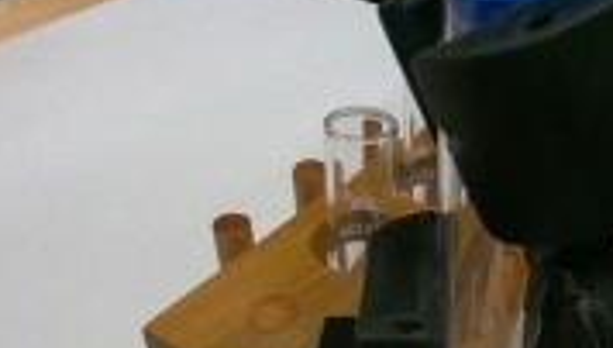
> Next: the surface at (142, 8) or the surface at (163, 318), which is closer to the camera?
It looks like the surface at (163, 318) is nearer.
> I wonder if the surface at (180, 167) is further away from the camera than the surface at (514, 139). Write 1 for yes and 0 for no.
1
> Where along the depth axis is the surface at (173, 184), counting from the camera in mm?
The surface at (173, 184) sits about 331 millimeters away.
> Can you tell me which is farther away, the surface at (590, 108) or the surface at (284, 132)?
I'd go with the surface at (284, 132).
